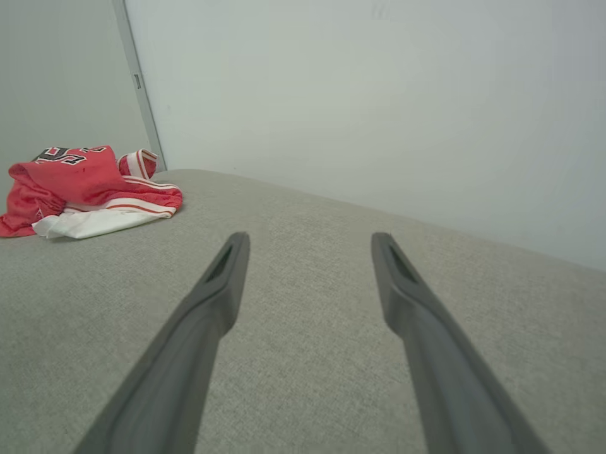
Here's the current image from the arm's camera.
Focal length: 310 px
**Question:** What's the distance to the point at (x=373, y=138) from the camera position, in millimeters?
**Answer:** about 547 mm

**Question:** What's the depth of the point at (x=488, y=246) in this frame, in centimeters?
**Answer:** about 33.6 cm

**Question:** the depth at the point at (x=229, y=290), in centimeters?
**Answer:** about 8.5 cm

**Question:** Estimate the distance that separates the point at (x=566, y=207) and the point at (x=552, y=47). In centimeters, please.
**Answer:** about 21.2 cm

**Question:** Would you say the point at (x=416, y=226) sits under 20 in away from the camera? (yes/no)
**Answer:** yes

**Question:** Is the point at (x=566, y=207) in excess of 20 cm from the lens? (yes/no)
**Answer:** yes

